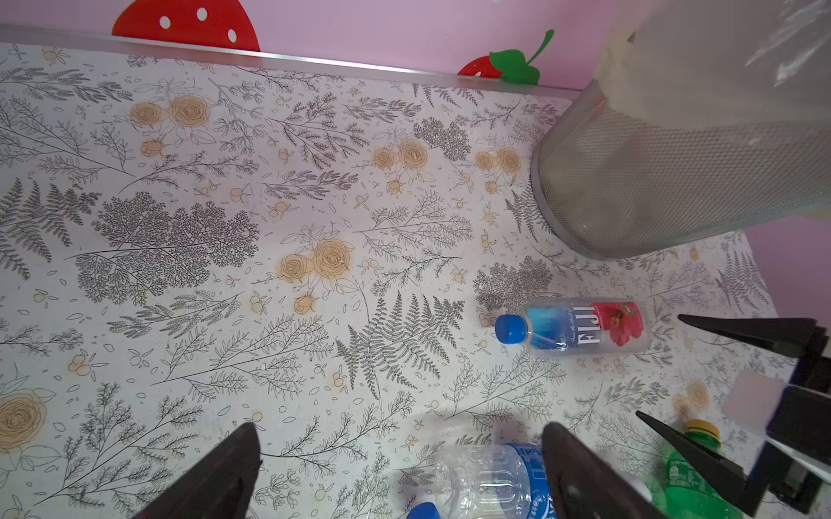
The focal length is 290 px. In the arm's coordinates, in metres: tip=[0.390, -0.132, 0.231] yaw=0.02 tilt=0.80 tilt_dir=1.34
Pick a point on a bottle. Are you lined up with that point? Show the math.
Bottle: pixel (567, 325)
Where the gripper would land if lowered vertically: (354, 388)
Offset right in the image ≈ 0.211 m
Offset up in the image ≈ 0.058 m
Image right, in the arm's axes = (cos(yaw), sin(yaw)) = (cos(0.02), sin(0.02)) = (1.000, 0.020)
Image up, in the arm's axes = (-sin(yaw), cos(yaw)) = (-0.020, 1.000)
Move = offset right * image right + offset up * image up = 0.211 * (1.000, 0.020) + 0.058 * (-0.020, 1.000) = (0.210, 0.062) m
Target = tip + move = (0.390, -0.132) + (0.210, 0.062) = (0.600, -0.070) m
Length of the move = sqrt(0.210^2 + 0.062^2) = 0.219 m
Lined up (within 0.02 m)? 0.219 >= 0.02, so no
